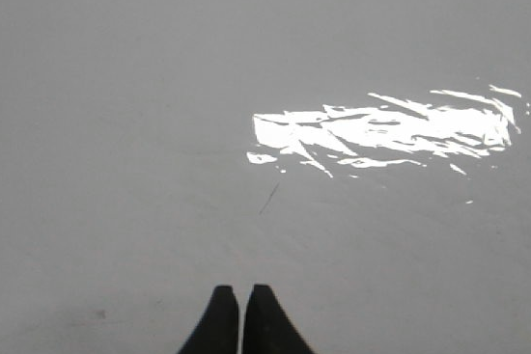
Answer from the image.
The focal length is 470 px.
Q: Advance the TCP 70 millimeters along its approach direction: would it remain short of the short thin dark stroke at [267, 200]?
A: yes
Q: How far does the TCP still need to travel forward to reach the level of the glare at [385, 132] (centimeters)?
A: 12.5
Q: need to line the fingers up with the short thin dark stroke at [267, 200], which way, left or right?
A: right
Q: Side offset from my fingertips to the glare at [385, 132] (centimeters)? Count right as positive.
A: +7.1
